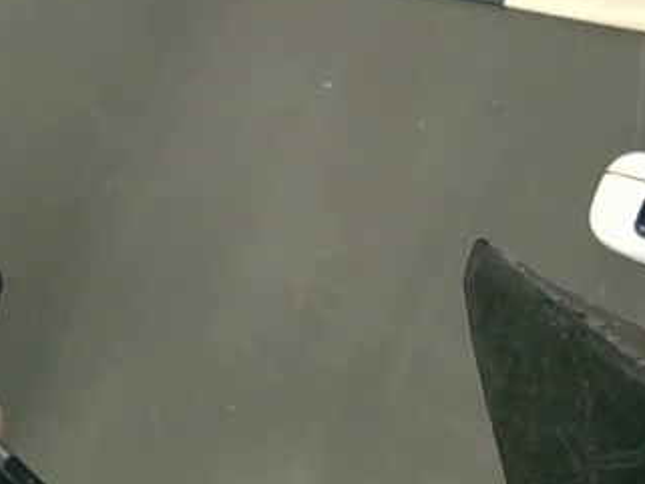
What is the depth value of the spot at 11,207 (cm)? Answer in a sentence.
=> In camera coordinates, the spot at 11,207 has a depth of 55.0 cm.
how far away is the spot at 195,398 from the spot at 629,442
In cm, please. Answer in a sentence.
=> A straight line from the spot at 629,442 to the spot at 195,398 would be 36.7 cm long.
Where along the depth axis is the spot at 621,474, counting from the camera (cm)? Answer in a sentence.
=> From the lens, the spot at 621,474 is about 9.6 cm away.
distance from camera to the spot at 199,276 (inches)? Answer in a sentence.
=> From the lens, the spot at 199,276 is about 18.0 in away.
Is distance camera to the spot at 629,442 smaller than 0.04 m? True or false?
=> false
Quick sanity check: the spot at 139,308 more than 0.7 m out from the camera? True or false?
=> false
